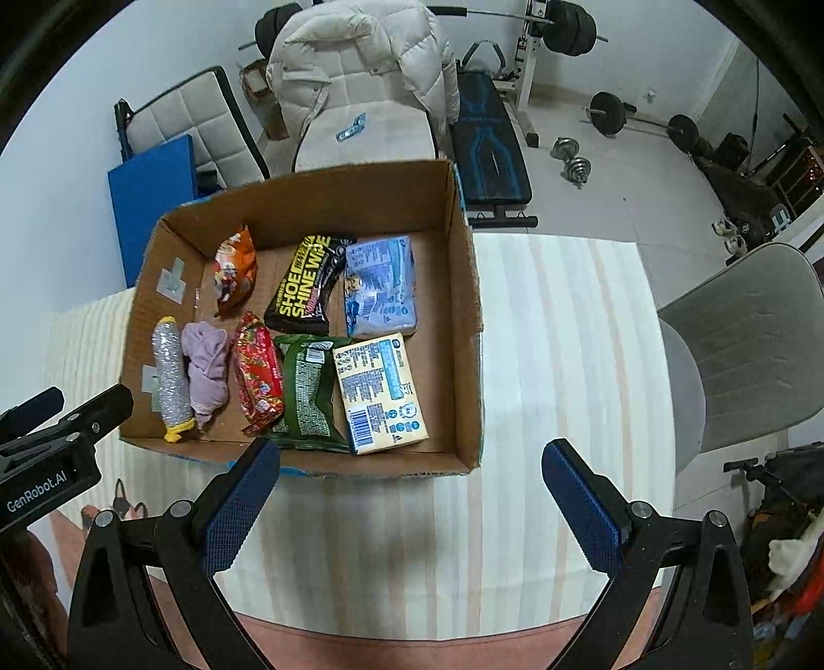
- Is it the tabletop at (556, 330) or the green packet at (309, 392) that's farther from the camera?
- the tabletop
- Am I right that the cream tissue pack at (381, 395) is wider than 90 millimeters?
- No.
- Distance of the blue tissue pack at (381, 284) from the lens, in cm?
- I'd estimate 28 centimeters.
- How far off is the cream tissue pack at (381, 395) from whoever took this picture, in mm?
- Roughly 242 millimeters from the viewpoint.
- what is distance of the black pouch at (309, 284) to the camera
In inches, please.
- It's 12 inches away.
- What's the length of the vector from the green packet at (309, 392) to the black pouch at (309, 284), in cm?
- That's roughly 11 centimeters.
